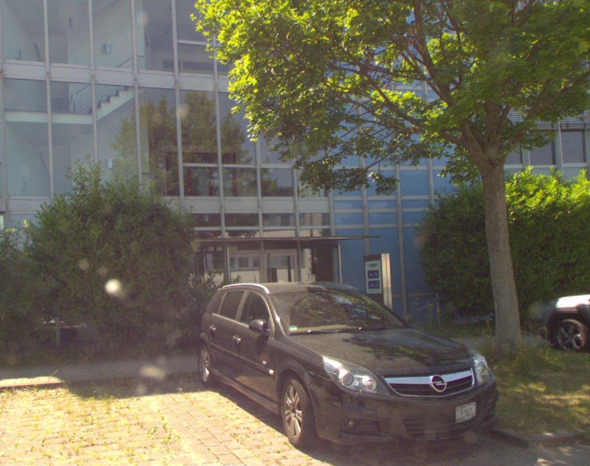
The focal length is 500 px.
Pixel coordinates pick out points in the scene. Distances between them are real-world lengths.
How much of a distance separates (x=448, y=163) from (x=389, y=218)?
8113 millimetres

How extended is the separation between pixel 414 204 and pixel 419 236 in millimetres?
2717

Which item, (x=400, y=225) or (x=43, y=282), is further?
(x=400, y=225)

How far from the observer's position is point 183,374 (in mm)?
7629

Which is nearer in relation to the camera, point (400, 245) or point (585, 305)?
point (585, 305)

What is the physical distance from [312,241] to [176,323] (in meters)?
8.35

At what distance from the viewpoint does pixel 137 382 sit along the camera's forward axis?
23.5 ft

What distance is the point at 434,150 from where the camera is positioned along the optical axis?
11.4m

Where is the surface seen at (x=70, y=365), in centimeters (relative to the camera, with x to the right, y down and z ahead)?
(-394, 228, 803)

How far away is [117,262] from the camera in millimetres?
8985

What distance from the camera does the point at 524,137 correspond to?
8762mm

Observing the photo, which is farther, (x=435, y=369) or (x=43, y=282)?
(x=43, y=282)

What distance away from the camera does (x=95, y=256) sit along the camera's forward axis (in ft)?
29.4

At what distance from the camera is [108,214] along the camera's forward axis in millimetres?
9373

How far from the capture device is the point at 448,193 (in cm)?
1811

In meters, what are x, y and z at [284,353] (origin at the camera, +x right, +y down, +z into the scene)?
(-0.14, 1.13, 4.73)

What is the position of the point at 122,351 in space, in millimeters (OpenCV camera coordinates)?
(-3470, 2310, 9349)

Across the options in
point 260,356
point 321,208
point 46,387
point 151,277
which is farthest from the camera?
point 321,208

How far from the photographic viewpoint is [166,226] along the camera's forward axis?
10082 mm

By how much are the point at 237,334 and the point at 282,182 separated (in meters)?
14.1

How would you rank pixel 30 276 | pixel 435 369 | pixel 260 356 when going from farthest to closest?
pixel 30 276 > pixel 260 356 > pixel 435 369

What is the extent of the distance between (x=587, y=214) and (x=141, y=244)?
10755mm

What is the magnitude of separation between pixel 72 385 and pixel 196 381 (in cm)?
186
